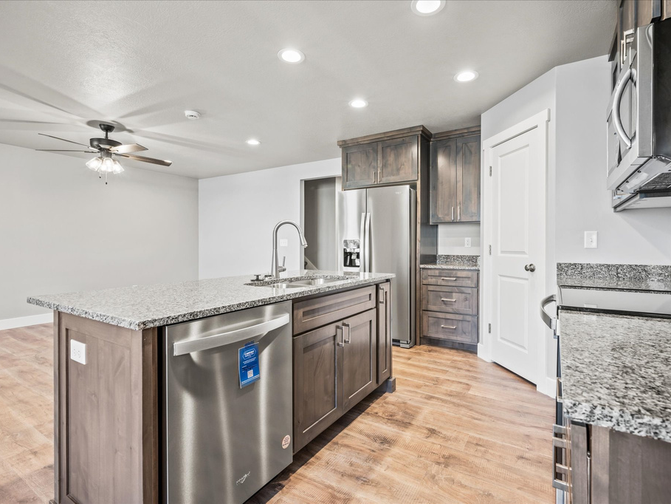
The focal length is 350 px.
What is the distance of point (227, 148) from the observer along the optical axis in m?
4.92

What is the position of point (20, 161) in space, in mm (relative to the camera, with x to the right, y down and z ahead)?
(-4258, -1225, 4899)

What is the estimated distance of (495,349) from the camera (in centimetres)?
318

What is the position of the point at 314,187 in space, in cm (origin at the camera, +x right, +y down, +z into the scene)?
(-38, -119, 639)

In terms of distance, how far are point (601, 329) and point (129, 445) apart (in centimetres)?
149

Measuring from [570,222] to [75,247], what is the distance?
6418 mm

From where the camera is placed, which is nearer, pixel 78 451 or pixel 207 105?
pixel 78 451

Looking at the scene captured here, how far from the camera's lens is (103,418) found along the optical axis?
1.28 meters

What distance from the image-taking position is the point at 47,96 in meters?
3.19

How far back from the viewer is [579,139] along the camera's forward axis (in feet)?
7.92

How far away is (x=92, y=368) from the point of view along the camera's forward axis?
1322 mm

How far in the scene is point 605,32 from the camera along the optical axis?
2.08 m

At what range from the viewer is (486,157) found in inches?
129

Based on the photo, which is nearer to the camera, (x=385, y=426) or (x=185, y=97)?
(x=385, y=426)

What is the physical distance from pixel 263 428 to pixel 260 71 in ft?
8.17

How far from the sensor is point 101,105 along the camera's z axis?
3.38m

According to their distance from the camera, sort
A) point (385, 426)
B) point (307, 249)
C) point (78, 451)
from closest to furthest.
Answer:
point (78, 451), point (385, 426), point (307, 249)

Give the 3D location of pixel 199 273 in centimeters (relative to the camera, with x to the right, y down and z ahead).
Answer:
(-277, 43, 724)

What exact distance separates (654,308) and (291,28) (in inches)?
91.8

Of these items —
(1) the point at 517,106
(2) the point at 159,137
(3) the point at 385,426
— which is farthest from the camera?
(2) the point at 159,137

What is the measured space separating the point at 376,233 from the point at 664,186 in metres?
2.77

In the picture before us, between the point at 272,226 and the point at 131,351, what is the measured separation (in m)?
5.04

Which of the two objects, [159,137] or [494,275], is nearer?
[494,275]
